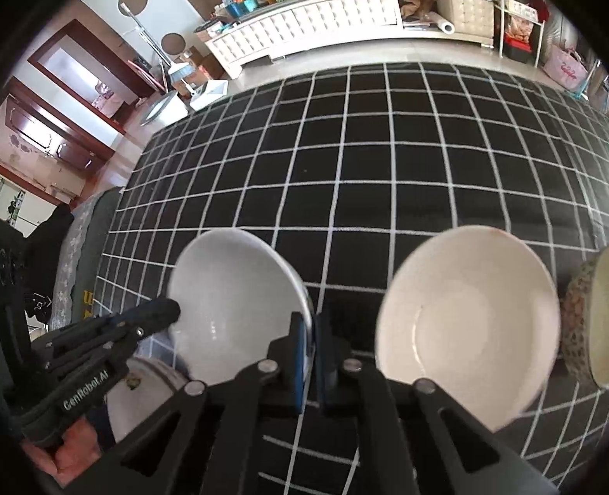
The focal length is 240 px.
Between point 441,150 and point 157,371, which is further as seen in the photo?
point 441,150

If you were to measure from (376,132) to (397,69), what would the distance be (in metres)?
0.137

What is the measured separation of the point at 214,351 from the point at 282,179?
0.166 metres

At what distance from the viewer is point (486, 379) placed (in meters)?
0.099

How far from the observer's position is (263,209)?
0.731 feet

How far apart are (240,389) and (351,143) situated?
8.73 inches

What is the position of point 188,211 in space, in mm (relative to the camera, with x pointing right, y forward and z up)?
(-143, 266, 46)

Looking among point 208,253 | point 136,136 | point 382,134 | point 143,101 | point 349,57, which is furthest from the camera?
point 143,101

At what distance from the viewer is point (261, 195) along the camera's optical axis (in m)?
0.230

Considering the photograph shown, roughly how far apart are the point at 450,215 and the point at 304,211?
0.123 metres

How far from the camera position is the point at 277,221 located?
0.213 meters

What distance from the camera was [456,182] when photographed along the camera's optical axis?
16.6cm

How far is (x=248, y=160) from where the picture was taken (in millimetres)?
256

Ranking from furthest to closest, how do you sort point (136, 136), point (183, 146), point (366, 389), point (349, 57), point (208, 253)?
1. point (136, 136)
2. point (349, 57)
3. point (183, 146)
4. point (208, 253)
5. point (366, 389)

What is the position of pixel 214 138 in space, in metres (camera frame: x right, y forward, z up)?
(-0.132, 0.304, 0.160)

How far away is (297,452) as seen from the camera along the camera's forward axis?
137mm

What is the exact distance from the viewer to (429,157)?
0.596 feet

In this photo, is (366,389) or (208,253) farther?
(208,253)

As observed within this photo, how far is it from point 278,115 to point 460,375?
325mm

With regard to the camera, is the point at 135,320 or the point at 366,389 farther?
the point at 135,320

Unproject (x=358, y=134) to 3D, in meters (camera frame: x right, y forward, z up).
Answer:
(0.053, 0.216, 0.114)

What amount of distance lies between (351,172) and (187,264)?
15.5 cm

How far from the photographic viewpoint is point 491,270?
104 millimetres
